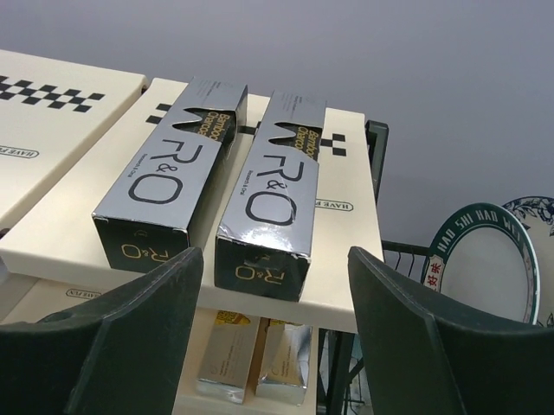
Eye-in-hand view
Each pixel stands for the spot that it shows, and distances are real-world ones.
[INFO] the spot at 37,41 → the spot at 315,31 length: 351 mm
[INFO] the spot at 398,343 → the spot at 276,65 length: 396 mm
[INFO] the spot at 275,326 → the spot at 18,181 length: 255 mm
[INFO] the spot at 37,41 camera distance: 428 mm
